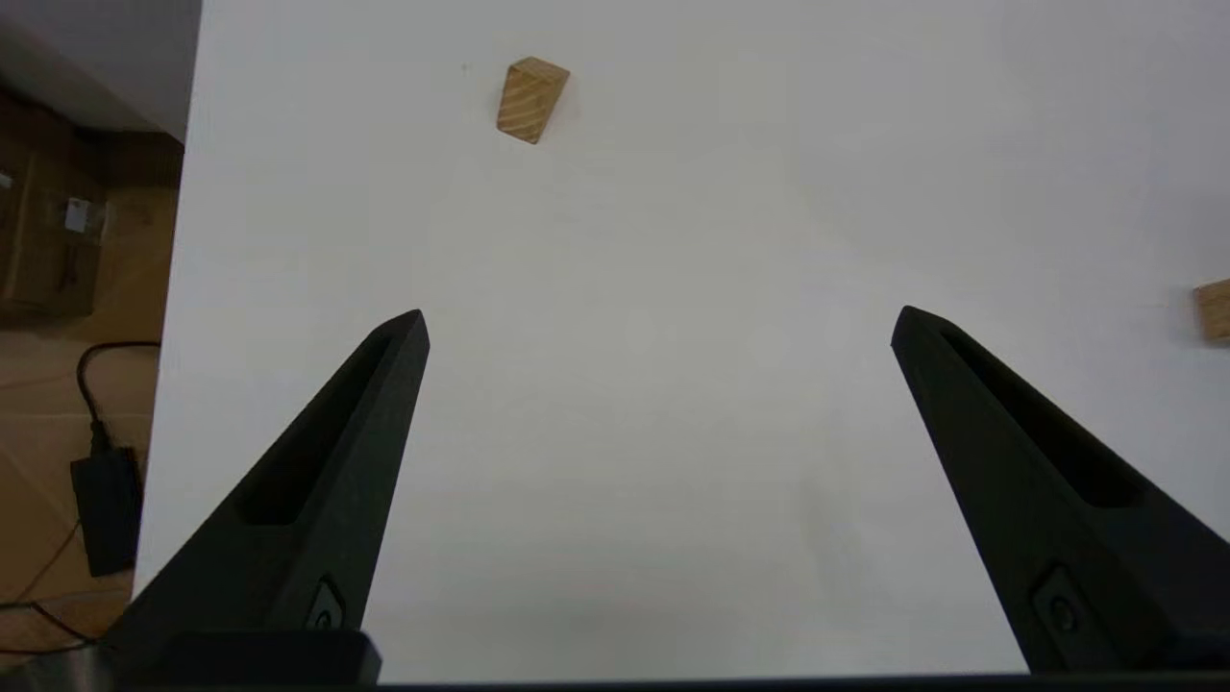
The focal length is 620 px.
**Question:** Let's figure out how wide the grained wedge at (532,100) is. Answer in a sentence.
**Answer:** The real width of the grained wedge at (532,100) is roughly 29 millimeters.

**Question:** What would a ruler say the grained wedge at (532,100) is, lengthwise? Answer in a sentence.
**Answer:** The span of the grained wedge at (532,100) along its longest direction is 43 millimeters.

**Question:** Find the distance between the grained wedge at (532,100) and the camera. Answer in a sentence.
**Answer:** From the lens, the grained wedge at (532,100) is about 325 millimeters away.

